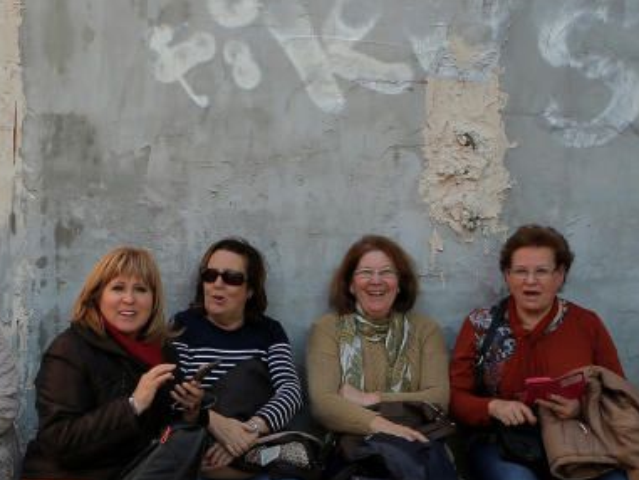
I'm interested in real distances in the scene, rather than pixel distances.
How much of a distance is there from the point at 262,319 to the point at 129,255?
2.48 feet

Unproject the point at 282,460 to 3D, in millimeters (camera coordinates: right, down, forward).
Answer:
(-135, 797, 4787)

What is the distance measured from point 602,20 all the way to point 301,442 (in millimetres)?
2137

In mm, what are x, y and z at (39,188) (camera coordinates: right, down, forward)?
(-1126, -207, 5243)

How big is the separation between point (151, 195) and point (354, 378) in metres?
1.09

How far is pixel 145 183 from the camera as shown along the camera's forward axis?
17.4 ft

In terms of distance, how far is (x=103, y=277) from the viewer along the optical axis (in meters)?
4.64

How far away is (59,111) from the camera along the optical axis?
5224 millimetres

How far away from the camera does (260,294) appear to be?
5209 mm

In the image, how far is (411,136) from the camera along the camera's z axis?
215 inches

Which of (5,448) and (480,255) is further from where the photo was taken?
(480,255)

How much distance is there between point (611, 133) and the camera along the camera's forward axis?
557 centimetres

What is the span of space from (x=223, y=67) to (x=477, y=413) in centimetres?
168

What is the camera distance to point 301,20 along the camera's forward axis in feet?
17.6

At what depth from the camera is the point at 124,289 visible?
4.58 meters

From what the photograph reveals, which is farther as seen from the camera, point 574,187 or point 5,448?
point 574,187

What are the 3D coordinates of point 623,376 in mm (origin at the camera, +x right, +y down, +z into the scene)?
(1158, 527, 5257)

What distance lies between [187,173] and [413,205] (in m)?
0.94

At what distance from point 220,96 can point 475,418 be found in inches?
63.4

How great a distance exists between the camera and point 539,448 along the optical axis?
5.02 meters
